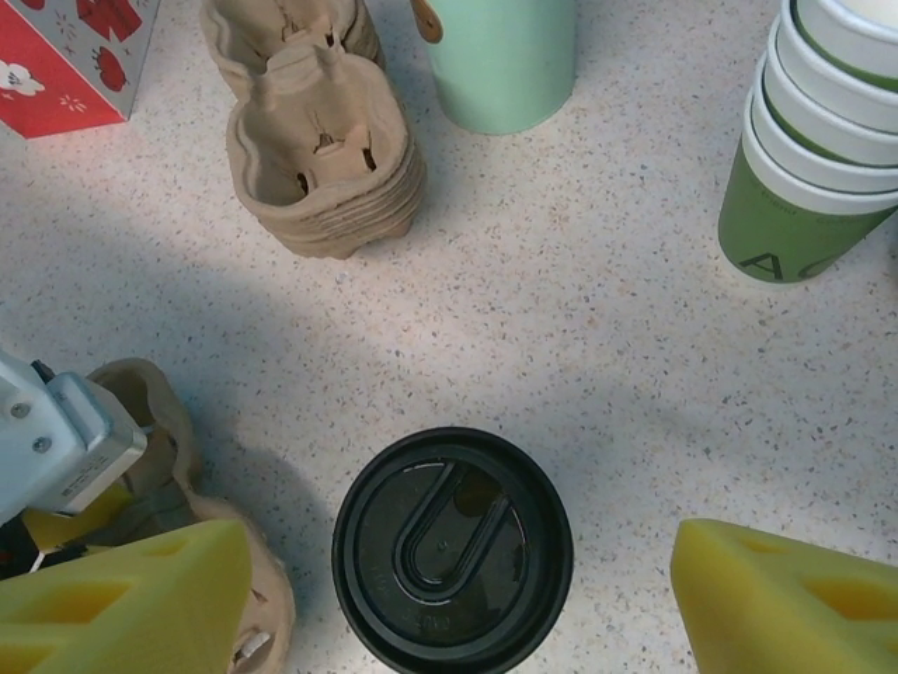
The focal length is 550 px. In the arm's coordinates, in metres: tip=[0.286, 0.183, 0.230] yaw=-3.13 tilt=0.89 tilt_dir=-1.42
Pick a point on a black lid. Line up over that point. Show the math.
Black lid: pixel (453, 546)
Spot straight below the gripper: (510, 564)
Error right in the picture ≈ -0.020 m
Error up in the picture ≈ 0.006 m
Picture right, in the arm's axes = (cos(yaw), sin(yaw)) = (cos(-3.13), sin(-3.13)) = (-1.000, -0.012)
Picture up, in the arm's axes = (-sin(yaw), cos(yaw)) = (0.012, -1.000)
Move = error right × picture right + error up × picture up = -0.020 × (-1.000, -0.012) + 0.006 × (0.012, -1.000) = (0.020, -0.006) m
Target = tip + move = (0.286, 0.183) + (0.020, -0.006) = (0.306, 0.177) m
Length of the move = √(0.020² + (-0.006)²) = 0.021 m
Lined up already (within 0.02 m)? 0.021 ≥ 0.02, so no
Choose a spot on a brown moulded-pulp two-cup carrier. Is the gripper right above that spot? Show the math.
Brown moulded-pulp two-cup carrier: pixel (329, 169)
Spot straight below the gripper: (510, 564)
Error right in the picture ≈ -0.110 m
Error up in the picture ≈ 0.237 m
Picture right, in the arm's axes = (cos(yaw), sin(yaw)) = (cos(-3.13), sin(-3.13)) = (-1.000, -0.012)
Picture up, in the arm's axes = (-sin(yaw), cos(yaw)) = (0.012, -1.000)
Move = error right × picture right + error up × picture up = -0.110 × (-1.000, -0.012) + 0.237 × (0.012, -1.000) = (0.113, -0.236) m
Target = tip + move = (0.286, 0.183) + (0.113, -0.236) = (0.399, -0.053) m
Length of the move = √(0.113² + (-0.236)²) = 0.262 m
Lined up (within 0.02 m)? 0.262 ≥ 0.02, so no
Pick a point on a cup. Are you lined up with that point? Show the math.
Cup: pixel (503, 55)
Spot straight below the gripper: (510, 564)
Error right in the picture ≈ 0.005 m
Error up in the picture ≈ 0.296 m
Picture right, in the arm's axes = (cos(yaw), sin(yaw)) = (cos(-3.13), sin(-3.13)) = (-1.000, -0.012)
Picture up, in the arm's axes = (-sin(yaw), cos(yaw)) = (0.012, -1.000)
Move = error right × picture right + error up × picture up = 0.005 × (-1.000, -0.012) + 0.296 × (0.012, -1.000) = (-0.001, -0.296) m
Target = tip + move = (0.286, 0.183) + (-0.001, -0.296) = (0.285, -0.113) m
Length of the move = √((-0.001)² + (-0.296)²) = 0.296 m
Lined up (within 0.02 m)? 0.296 ≥ 0.02, so no
